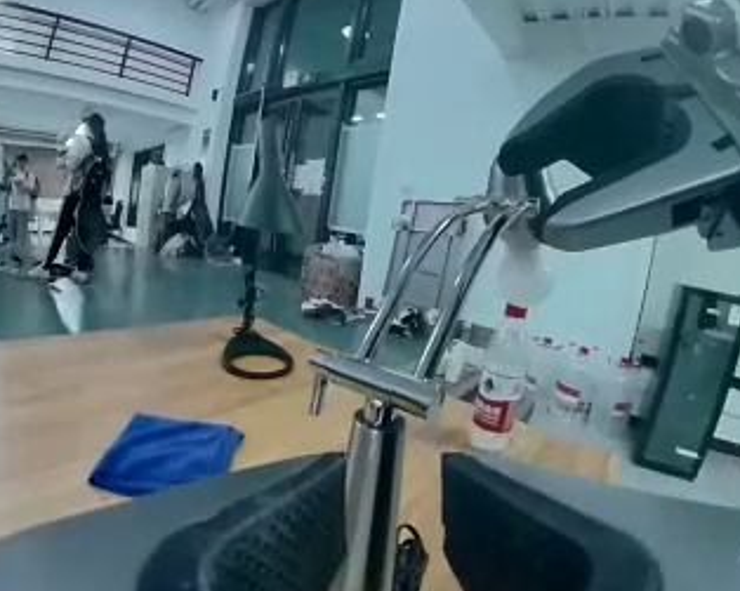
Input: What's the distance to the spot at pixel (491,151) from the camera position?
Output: approx. 2.55 meters
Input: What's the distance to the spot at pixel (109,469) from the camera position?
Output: approx. 0.33 meters
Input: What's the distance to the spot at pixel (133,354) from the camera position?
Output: approx. 0.66 meters
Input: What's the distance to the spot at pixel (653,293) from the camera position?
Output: approx. 2.10 meters
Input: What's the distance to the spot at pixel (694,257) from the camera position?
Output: approx. 1.91 meters
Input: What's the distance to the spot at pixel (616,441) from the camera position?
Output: approx. 1.98 meters
